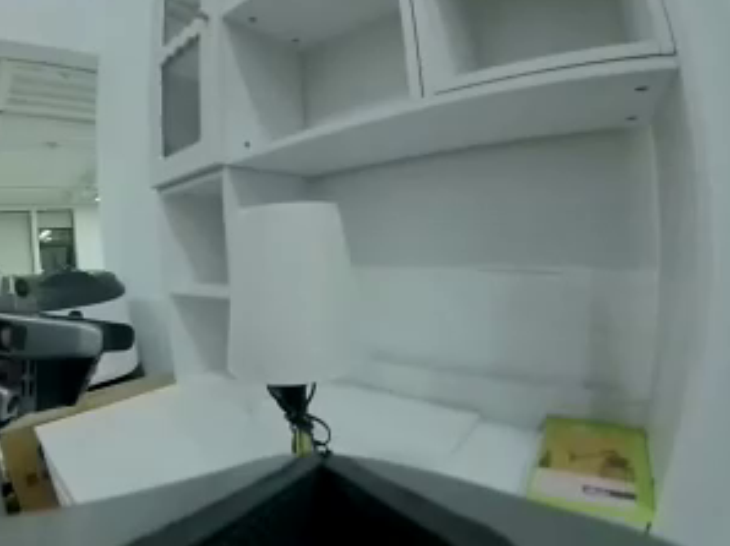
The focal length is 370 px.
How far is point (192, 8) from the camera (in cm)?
70.5
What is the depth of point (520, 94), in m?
0.38
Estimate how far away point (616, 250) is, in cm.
51.6
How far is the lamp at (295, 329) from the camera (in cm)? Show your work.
Real size ≈ 12.2 cm
Endpoints: (231, 329), (353, 329)
Size in the image = 353 − 231 = 122 px
Distance from the camera = focal length × real size / size in the image = 370 × 12.2 / 122 = 37.0 cm
